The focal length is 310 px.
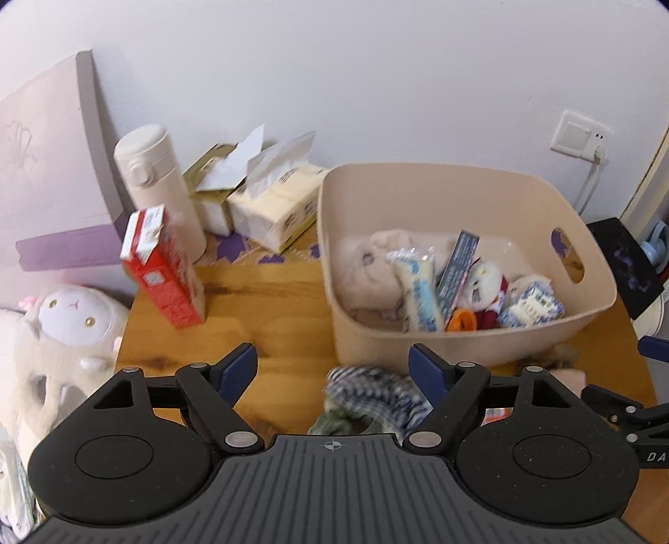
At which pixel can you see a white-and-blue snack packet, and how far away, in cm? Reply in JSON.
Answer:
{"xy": [418, 293], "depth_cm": 29.6}

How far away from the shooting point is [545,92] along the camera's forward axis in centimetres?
38.0

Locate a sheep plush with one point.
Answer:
(67, 318)

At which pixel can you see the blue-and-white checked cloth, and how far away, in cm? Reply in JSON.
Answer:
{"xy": [372, 389], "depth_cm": 21.8}

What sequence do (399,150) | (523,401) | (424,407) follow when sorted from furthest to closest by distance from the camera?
(399,150), (424,407), (523,401)

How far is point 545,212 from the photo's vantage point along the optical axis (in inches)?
13.21

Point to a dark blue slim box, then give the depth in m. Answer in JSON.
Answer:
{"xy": [458, 268], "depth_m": 0.322}

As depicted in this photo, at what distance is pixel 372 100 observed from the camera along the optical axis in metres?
0.413

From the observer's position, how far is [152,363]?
0.295 meters

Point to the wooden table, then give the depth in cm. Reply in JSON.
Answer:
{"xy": [268, 301], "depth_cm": 35.2}

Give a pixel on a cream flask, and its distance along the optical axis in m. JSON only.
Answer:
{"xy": [159, 188], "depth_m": 0.277}

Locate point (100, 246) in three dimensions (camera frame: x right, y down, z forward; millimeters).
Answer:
(-424, -47, 442)

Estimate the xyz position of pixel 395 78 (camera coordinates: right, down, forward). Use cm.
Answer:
(8.4, -28.1, 38.7)

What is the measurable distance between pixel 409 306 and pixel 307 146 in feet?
0.794

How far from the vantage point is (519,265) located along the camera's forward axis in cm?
37.7

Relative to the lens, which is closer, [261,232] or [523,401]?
[523,401]

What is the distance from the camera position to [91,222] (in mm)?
408

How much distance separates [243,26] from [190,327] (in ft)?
1.279

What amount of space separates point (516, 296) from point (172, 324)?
38.4 centimetres

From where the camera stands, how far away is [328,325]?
0.335m

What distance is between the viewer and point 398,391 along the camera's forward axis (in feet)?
0.717

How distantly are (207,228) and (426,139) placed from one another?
367mm

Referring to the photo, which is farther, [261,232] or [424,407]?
[261,232]
